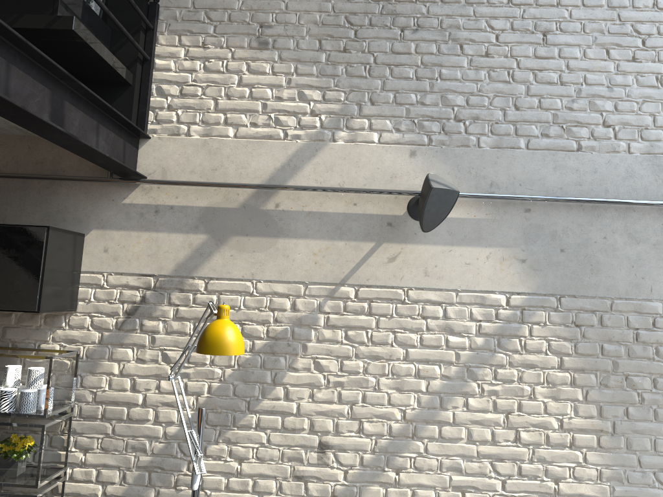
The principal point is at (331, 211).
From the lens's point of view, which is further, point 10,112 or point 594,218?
point 594,218

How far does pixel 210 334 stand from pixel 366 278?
1025 mm

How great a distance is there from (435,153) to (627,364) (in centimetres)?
149

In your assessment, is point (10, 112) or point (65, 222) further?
point (65, 222)

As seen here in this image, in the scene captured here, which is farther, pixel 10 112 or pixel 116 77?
pixel 116 77

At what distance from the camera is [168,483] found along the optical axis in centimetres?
297

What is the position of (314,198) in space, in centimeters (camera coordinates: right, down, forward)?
(-9, -7, 316)

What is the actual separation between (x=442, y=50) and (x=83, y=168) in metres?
2.13

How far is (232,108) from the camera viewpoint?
3247 mm

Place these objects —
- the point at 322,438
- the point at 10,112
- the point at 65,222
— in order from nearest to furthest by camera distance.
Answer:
the point at 10,112, the point at 322,438, the point at 65,222

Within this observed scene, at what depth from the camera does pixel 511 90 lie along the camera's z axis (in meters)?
3.21

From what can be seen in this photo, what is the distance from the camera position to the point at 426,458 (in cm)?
295

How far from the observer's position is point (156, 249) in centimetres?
315

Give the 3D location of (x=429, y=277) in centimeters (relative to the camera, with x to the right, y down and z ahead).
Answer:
(53, 35, 307)

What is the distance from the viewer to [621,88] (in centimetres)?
320

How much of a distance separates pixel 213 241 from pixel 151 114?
823 mm

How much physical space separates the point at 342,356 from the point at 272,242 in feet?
2.35

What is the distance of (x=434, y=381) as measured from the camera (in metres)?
3.00

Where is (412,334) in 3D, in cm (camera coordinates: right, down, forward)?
(43, 66, 304)

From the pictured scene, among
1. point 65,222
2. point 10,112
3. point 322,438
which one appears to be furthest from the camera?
point 65,222

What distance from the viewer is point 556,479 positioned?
2.92 metres

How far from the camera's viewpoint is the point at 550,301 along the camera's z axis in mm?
3035

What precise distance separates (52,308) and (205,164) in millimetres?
1071
